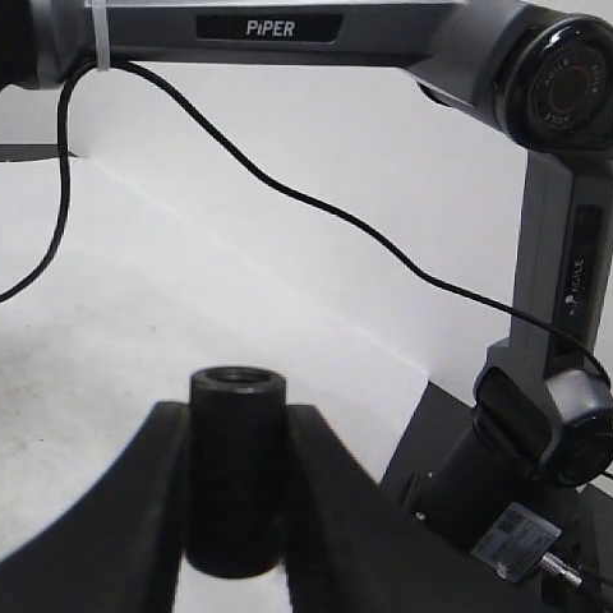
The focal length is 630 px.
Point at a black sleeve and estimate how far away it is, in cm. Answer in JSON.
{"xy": [239, 466], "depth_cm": 10.3}
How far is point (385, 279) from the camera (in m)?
0.777
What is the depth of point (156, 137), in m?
0.873
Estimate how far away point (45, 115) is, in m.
0.936
